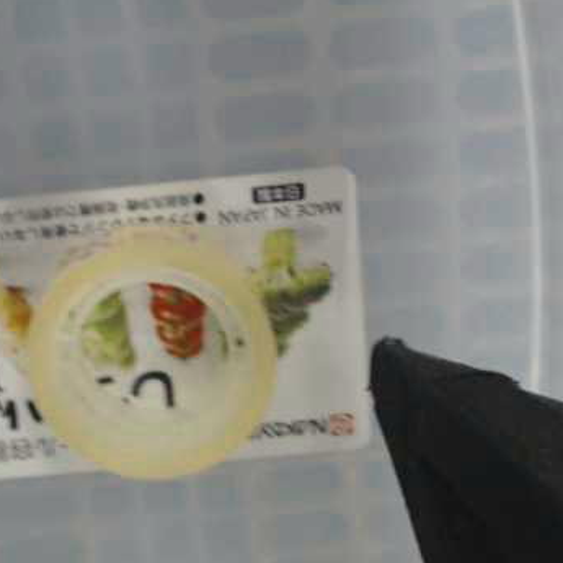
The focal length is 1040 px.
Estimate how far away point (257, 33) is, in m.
0.174
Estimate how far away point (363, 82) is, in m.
0.176
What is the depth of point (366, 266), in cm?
18.5
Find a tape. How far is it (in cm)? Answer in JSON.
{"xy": [157, 397], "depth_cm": 19.3}
